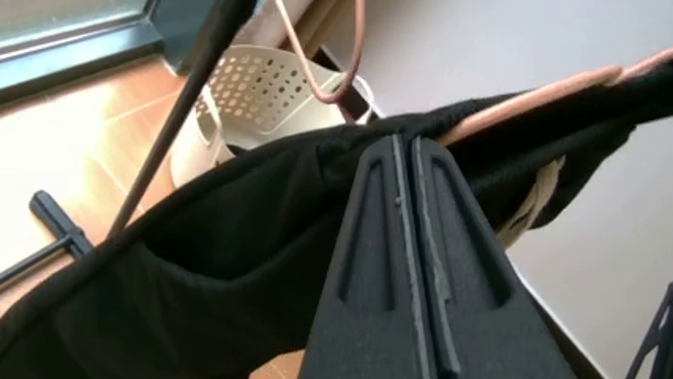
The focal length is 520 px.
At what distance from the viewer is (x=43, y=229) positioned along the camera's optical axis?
1.096 meters

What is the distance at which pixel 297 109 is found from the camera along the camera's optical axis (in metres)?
1.385

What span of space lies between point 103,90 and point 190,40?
0.257m

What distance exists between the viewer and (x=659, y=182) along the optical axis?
1.325 m

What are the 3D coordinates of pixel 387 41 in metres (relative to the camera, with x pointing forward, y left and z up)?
(1.608, -0.168, 0.469)

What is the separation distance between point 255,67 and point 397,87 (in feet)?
1.793

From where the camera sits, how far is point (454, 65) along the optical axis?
151.3 centimetres

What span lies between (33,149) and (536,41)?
1.262 meters

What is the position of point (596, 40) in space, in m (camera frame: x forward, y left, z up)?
(1.260, -0.668, 0.383)

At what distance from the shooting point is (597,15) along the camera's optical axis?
1235 mm

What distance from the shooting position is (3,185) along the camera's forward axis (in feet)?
3.605

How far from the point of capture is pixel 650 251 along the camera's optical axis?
142.1 cm

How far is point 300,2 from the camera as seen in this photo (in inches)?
52.64

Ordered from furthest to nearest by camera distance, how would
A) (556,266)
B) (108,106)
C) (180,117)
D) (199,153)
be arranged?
(556,266), (108,106), (199,153), (180,117)

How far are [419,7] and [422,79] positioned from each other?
0.222 m

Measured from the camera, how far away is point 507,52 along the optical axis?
1.404m

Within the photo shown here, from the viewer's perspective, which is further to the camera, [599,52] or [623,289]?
[623,289]

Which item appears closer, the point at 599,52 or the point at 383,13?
the point at 599,52

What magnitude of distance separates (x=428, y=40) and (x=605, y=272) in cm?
89.2

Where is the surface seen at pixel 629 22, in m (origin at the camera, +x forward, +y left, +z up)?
(1.203, -0.724, 0.411)

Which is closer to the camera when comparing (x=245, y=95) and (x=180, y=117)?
(x=180, y=117)

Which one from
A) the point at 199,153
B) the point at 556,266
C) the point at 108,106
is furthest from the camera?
the point at 556,266

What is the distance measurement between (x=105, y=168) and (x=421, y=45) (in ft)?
3.097
